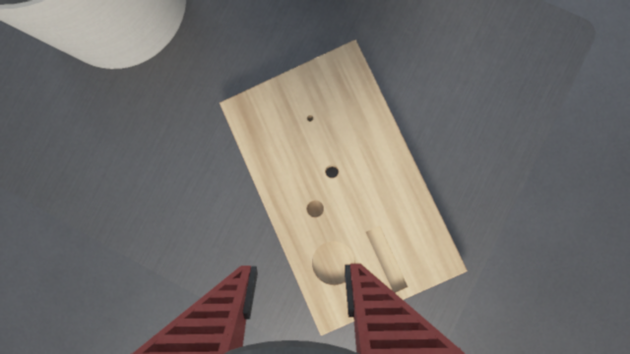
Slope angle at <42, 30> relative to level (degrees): 88
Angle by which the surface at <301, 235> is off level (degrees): 0
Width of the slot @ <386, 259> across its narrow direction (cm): 0.9
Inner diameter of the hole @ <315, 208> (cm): 1.0
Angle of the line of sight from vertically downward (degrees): 6
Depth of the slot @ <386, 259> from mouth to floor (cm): 0.4
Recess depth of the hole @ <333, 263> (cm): 0.4
